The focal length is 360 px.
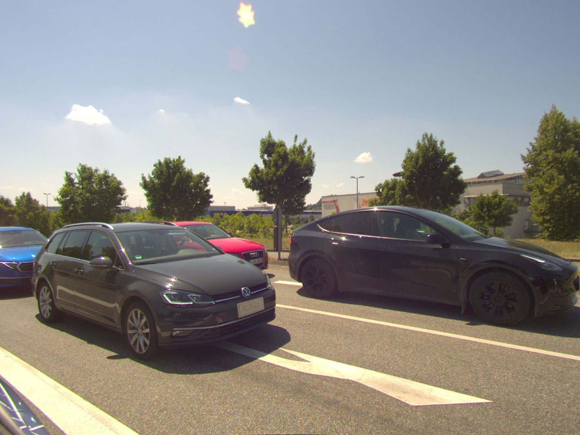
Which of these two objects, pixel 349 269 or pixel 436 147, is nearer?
pixel 349 269

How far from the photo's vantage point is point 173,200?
3678cm

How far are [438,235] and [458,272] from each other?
1375mm

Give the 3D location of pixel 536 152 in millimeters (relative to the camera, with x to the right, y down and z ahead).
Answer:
(16203, -4177, 23565)

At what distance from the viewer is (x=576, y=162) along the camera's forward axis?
21.1 m

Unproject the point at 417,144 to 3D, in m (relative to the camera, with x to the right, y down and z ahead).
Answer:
(10.47, -5.85, 29.60)

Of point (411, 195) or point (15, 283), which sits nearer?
point (15, 283)

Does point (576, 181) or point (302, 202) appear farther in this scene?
point (302, 202)

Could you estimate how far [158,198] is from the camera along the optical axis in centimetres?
3579

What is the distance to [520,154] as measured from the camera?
2443cm

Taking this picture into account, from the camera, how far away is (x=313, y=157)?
95.9ft

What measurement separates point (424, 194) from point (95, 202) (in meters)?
33.7

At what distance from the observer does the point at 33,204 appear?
188ft

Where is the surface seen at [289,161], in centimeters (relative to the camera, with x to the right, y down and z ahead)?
(0, -410, 2698)

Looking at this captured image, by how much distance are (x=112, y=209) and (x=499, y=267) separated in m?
41.7

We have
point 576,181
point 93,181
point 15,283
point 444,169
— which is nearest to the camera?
point 15,283

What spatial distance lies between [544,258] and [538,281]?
1.14 ft

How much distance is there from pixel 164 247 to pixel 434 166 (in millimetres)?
25978

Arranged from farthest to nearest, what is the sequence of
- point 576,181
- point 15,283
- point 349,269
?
point 576,181 > point 15,283 > point 349,269

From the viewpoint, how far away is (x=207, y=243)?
5.49 meters

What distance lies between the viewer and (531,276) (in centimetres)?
448

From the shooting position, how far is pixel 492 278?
4818 millimetres

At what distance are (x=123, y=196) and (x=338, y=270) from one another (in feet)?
135
